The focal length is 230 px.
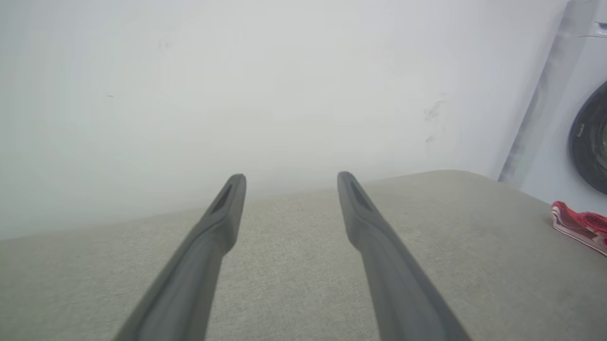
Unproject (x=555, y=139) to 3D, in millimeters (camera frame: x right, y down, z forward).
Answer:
(982, -87, 866)

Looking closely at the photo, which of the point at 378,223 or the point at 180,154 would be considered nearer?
the point at 378,223

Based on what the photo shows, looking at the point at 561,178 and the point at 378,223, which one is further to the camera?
the point at 561,178

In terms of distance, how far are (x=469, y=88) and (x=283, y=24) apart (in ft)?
2.136

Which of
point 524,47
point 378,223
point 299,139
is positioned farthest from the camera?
point 524,47

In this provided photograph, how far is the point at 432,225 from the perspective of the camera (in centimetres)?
35.1

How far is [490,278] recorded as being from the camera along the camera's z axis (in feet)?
0.852

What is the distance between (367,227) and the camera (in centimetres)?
7.6

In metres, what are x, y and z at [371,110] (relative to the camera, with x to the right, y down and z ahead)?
(0.188, -0.145, 0.649)

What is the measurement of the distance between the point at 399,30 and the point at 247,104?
1.407ft

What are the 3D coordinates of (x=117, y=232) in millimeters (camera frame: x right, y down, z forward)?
(-262, 100, 319)

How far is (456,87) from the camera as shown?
737mm

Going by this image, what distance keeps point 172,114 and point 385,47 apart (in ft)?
1.742

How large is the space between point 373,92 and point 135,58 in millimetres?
542

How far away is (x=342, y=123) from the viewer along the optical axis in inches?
24.81

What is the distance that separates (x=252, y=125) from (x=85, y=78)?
31.5 cm

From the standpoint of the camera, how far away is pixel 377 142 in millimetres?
698

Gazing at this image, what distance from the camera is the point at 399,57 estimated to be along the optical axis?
61.9 cm

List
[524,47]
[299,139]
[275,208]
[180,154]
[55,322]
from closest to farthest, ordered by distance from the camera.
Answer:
1. [55,322]
2. [275,208]
3. [180,154]
4. [299,139]
5. [524,47]

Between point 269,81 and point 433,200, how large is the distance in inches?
16.28

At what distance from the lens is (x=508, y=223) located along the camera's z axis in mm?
368

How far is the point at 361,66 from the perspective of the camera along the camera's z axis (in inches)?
23.17
